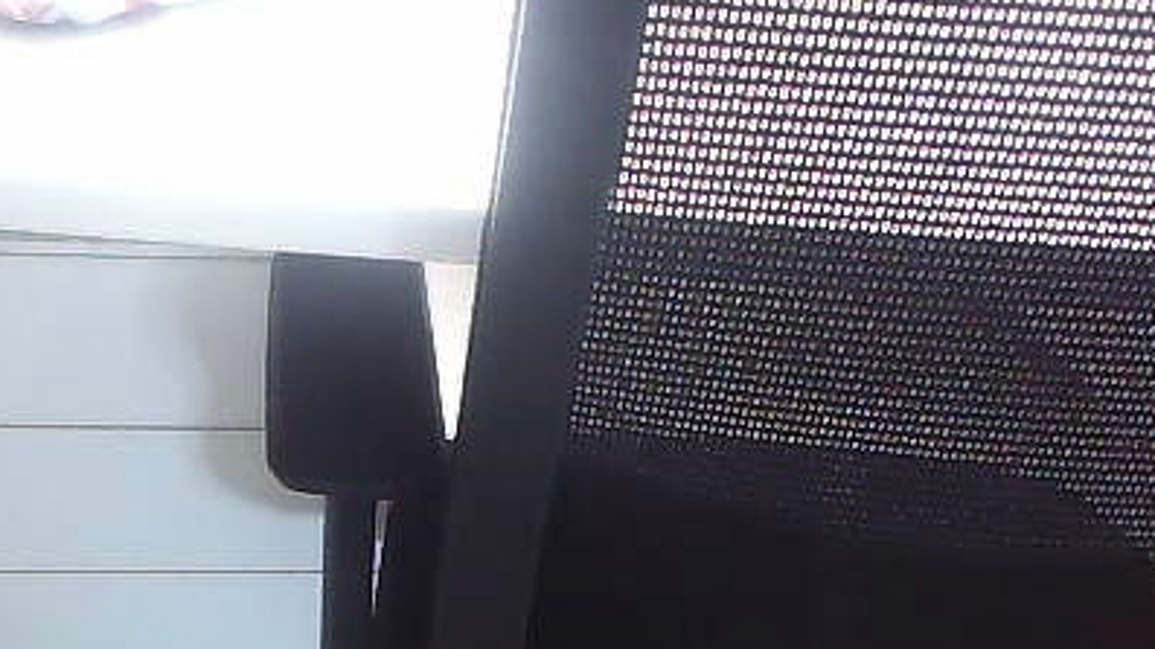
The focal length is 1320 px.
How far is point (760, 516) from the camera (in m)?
0.465
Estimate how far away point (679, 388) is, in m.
0.440
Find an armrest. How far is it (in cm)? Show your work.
Location: (353, 397)
Endpoints: (266, 376), (434, 376)
Apparent size = 434 - 266 = 168 px
Real size ≈ 8.1 cm
Distance from the camera = focal length * real size / apparent size = 1320 * 8.1 / 168 = 63.6 cm
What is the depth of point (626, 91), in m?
0.358
